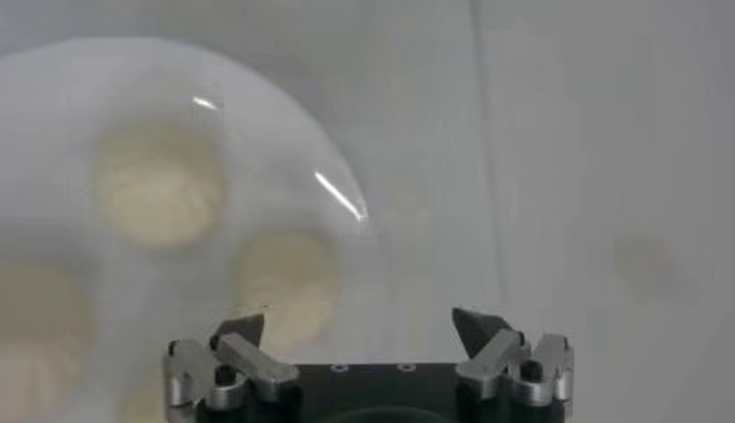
Of the buns near column 158, row 184 and the spot at pixel column 711, row 157, which one is farther from the camera?
(a) the buns near column 158, row 184
(b) the spot at pixel column 711, row 157
b
Let me know the depth of the spot at pixel column 725, row 83.
(a) 12 centimeters
(b) 36 centimeters
(c) 21 centimeters
(d) 7 centimeters
b
What distance is the spot at pixel column 542, row 401 from the camera at?
(a) 32 centimeters
(b) 70 centimeters
(c) 15 centimeters
(d) 150 centimeters
c
